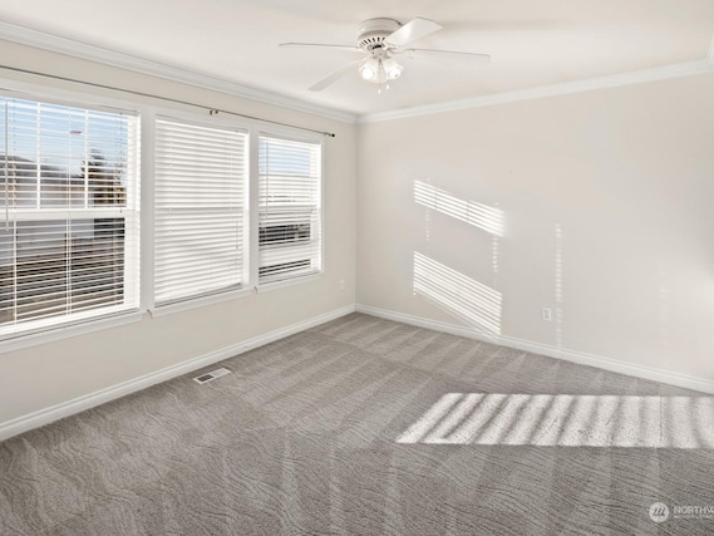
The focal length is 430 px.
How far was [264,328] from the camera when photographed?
174 inches

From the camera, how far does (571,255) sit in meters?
3.97

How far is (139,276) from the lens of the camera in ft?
10.8

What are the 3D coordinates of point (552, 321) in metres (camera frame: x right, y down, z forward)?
(1.85, 0.51, 4.12)

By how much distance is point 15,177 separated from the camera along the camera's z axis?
2617 millimetres

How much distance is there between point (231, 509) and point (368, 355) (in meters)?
2.24

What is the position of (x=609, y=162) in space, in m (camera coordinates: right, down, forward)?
(2.13, -0.89, 3.70)

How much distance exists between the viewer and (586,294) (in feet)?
12.8

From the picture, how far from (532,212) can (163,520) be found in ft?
12.4

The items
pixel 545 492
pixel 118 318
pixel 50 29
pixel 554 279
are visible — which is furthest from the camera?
pixel 554 279

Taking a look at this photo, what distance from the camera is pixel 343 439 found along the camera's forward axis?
8.81ft

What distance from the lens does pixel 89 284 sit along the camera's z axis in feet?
10.0

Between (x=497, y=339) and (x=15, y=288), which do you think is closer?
(x=15, y=288)

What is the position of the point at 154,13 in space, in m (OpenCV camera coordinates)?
(-1.15, -1.44, 2.42)

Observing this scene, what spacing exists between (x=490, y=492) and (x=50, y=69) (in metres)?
3.63

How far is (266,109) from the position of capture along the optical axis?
13.9ft

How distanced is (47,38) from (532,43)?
3.12 meters

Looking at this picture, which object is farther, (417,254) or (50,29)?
(417,254)

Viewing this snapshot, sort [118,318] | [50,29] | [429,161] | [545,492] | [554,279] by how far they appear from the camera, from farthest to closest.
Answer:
[429,161], [554,279], [118,318], [50,29], [545,492]

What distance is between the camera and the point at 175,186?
3504 millimetres

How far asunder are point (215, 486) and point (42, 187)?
2161 millimetres

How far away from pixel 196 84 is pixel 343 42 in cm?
145

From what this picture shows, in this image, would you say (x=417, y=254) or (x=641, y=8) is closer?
(x=641, y=8)
